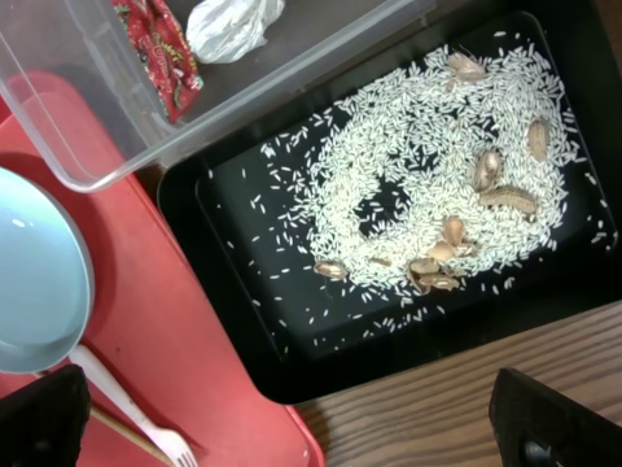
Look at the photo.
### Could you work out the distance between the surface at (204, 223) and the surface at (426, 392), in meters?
0.211 meters

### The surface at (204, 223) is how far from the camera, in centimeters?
31.0 centimeters

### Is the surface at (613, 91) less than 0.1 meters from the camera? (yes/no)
no

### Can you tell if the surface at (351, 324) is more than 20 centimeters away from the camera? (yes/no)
yes

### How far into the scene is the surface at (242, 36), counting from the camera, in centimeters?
25.6 centimeters

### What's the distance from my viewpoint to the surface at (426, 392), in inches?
12.7 inches

